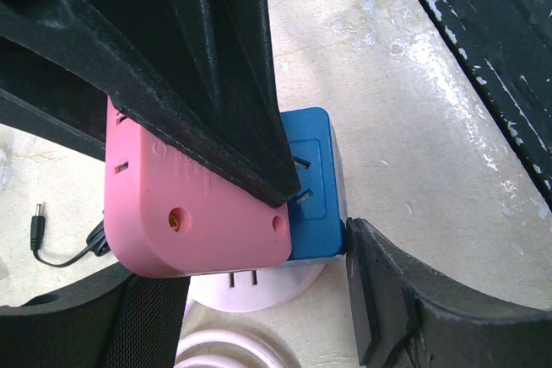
> In 'from the camera, the pink block at column 229, row 233 is on the ___ of the blue socket block at column 316, row 207', which option is correct, right or left?
left
> Which way, left or right in the image, would the pink block at column 229, row 233 be shoved if the blue socket block at column 316, row 207 were pushed straight into it?
left
